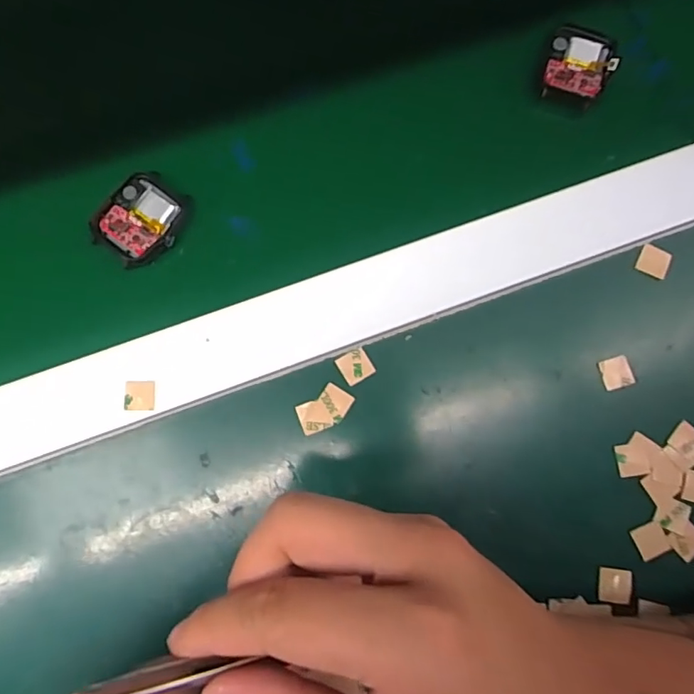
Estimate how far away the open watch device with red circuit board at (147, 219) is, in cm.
27.2
